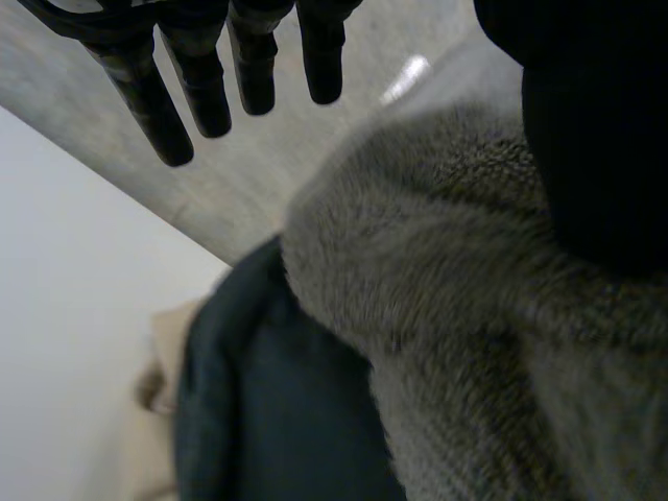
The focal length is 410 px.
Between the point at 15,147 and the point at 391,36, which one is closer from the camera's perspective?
the point at 15,147

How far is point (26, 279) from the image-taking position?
0.355m

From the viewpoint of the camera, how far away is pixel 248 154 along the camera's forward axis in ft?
1.730

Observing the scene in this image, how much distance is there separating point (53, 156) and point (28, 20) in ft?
0.454

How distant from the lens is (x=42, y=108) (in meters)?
0.458

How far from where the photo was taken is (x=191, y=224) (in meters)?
0.545

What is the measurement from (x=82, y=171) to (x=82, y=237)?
0.357ft

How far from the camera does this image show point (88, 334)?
368 mm

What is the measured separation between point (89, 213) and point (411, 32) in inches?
17.16

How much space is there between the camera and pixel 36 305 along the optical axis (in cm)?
35.2

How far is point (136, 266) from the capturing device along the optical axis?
0.431 m

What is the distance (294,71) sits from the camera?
501 mm

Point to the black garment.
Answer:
[272,419]

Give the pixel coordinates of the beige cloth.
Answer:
(168, 346)

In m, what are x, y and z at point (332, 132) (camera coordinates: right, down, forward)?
(-0.003, -0.161, 0.539)

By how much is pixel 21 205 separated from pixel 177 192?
17.5 centimetres

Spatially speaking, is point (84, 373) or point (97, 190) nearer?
point (84, 373)

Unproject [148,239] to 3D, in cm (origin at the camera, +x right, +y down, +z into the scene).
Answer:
(-21.4, -1.7, 46.9)

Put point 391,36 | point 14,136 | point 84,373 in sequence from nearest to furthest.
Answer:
point 84,373, point 14,136, point 391,36
